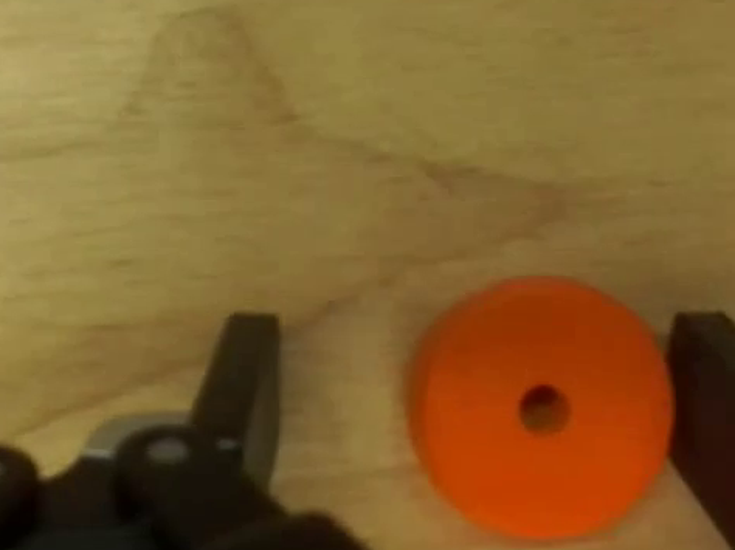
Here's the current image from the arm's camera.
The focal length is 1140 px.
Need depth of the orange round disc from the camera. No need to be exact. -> 6 inches
